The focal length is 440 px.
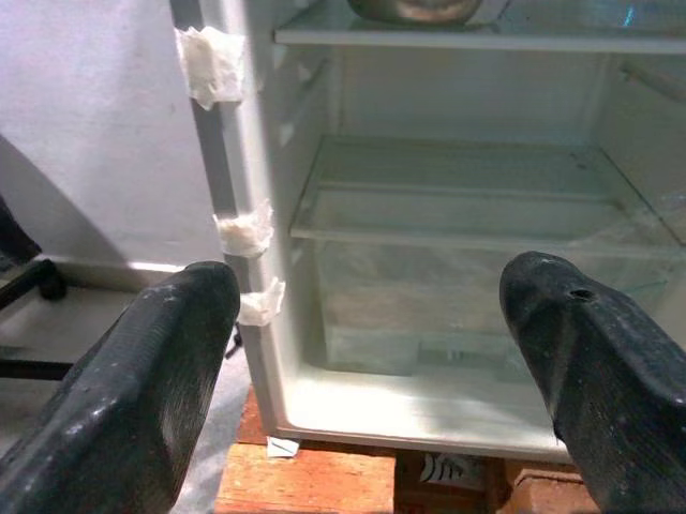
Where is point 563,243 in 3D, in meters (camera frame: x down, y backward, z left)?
(-0.010, -0.414, -0.206)

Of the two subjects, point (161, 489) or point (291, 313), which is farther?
point (291, 313)

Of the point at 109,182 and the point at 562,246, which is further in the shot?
the point at 109,182

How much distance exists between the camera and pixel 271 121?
1.142 ft

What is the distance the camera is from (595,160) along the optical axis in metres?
0.569

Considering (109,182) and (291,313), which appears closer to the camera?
(291,313)

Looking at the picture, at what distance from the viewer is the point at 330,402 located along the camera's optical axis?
54.2cm

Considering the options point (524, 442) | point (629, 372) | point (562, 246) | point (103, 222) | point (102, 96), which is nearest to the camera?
point (629, 372)

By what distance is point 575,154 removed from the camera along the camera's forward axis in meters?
0.597

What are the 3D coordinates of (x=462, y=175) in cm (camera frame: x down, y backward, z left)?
(-10.2, -55.9, -14.8)

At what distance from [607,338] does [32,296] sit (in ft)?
3.991

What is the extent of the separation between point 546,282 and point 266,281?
31.3 cm

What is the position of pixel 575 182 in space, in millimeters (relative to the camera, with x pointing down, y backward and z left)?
(-89, -542, -285)

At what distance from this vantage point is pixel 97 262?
3.232 ft

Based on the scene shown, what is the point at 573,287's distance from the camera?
0.078m

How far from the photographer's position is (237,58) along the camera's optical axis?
0.875ft

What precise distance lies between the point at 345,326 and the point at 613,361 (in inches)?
18.26

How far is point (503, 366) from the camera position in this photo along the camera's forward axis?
550 mm

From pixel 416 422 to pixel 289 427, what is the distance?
15.2 cm

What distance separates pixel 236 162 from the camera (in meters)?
0.301

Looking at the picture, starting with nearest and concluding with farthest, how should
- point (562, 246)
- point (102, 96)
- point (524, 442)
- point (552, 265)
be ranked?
point (552, 265), point (562, 246), point (524, 442), point (102, 96)

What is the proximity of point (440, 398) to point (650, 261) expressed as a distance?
10.94 inches

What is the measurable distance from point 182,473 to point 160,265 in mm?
969
